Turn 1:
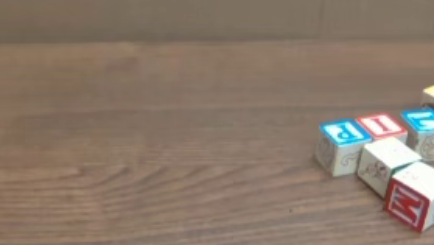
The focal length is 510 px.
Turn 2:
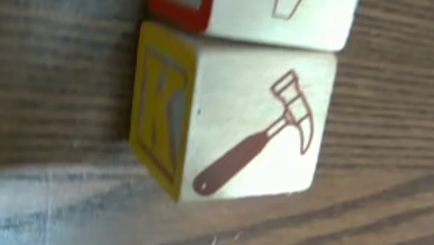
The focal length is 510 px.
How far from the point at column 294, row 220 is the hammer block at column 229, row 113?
7.0cm
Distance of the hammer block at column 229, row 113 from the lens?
9.1cm
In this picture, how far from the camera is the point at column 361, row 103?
14.7cm
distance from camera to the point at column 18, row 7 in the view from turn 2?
9.6cm
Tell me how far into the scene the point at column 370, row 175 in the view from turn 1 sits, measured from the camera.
38.3cm
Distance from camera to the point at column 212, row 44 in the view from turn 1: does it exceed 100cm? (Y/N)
N
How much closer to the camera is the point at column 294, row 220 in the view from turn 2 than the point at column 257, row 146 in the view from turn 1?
28.3cm
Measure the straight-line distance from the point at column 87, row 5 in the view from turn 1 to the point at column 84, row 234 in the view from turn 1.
35.1cm
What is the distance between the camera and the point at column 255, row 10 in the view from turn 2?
8.6cm
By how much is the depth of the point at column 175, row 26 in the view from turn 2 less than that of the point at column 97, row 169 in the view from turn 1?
30.4cm
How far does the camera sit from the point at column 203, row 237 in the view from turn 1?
34.1cm
